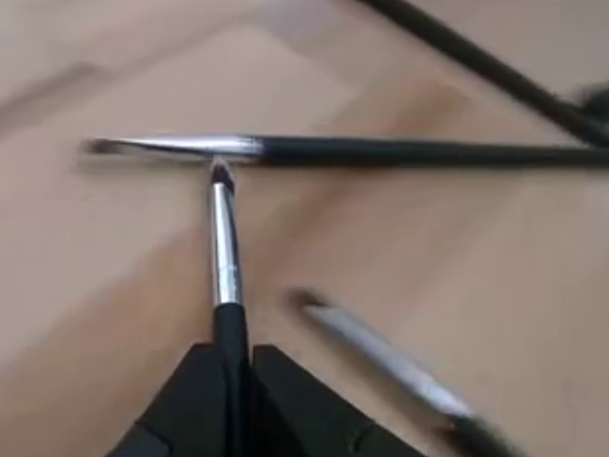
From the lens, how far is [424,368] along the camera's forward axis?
13.0cm

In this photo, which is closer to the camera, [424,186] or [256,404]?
[256,404]

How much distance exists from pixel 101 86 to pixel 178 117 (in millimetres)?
21

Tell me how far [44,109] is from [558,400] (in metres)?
0.127

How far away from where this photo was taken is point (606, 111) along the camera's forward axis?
211 mm

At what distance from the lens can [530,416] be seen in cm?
13.1

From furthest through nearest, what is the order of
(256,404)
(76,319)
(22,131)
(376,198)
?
(376,198)
(22,131)
(76,319)
(256,404)

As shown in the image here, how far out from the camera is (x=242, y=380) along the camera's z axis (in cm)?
9.6

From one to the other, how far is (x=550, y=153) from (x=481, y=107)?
0.92 inches

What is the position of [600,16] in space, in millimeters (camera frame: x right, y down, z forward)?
(105, -76, 262)

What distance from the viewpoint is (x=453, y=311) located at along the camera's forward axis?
14.3 centimetres

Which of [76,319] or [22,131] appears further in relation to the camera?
[22,131]

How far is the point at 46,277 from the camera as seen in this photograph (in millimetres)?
115

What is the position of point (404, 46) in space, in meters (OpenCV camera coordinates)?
(0.029, -0.055, 0.209)

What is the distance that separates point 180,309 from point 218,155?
1.72 inches

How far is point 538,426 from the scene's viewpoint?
0.428 feet

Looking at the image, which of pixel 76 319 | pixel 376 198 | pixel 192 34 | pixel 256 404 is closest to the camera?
pixel 256 404

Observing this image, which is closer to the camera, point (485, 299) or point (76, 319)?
point (76, 319)

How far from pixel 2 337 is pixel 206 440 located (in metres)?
0.054

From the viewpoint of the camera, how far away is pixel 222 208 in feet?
0.454

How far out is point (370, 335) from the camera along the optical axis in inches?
5.18

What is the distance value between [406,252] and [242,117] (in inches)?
2.05

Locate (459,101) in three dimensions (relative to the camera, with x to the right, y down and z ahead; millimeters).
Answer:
(43, -36, 197)
